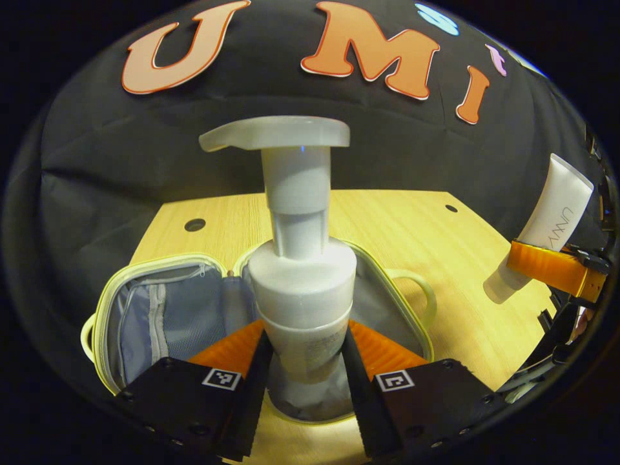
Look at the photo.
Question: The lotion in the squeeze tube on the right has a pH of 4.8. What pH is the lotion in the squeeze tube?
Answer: pH 4.8

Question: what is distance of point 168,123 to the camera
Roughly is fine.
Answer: Its depth is about 13 inches.

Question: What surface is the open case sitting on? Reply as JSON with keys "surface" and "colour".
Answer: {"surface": "wooden table", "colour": "pale yellow-brown"}

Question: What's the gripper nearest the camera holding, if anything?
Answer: a white pump bottle

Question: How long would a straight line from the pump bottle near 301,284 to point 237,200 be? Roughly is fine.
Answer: Around 21 inches, point to point.

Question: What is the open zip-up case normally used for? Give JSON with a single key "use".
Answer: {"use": "storing and carrying small items"}

